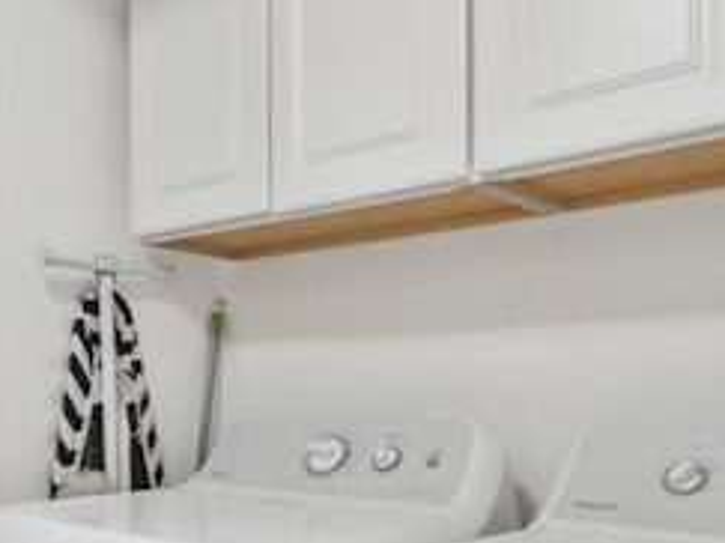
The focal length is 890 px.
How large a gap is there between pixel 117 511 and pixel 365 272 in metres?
0.73

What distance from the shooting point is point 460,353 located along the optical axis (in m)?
1.75

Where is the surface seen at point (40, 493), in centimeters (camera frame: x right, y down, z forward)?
(-65, 45, 170)

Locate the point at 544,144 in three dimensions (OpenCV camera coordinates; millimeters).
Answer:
(248, -173, 1379)

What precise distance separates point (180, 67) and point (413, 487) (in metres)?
0.95

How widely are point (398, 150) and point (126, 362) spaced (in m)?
0.75

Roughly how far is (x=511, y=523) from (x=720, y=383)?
1.32 feet

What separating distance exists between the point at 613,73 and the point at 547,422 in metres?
0.62

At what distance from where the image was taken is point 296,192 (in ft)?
5.36

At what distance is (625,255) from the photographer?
63.8 inches

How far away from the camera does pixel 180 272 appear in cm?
202

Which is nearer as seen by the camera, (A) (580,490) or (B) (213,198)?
(A) (580,490)

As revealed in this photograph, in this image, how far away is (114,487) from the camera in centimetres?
178

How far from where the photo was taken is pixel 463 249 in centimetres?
179

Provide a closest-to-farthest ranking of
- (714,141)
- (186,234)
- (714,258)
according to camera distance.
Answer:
(714,141) < (714,258) < (186,234)

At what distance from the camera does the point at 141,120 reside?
1873 millimetres

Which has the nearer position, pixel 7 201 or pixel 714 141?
pixel 714 141

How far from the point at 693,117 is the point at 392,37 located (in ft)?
1.64

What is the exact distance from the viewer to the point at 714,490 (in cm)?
131

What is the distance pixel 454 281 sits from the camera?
1.79 meters

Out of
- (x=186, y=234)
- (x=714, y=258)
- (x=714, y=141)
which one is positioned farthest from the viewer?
(x=186, y=234)

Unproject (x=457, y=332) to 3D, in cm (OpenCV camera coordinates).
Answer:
(17, 12, 177)
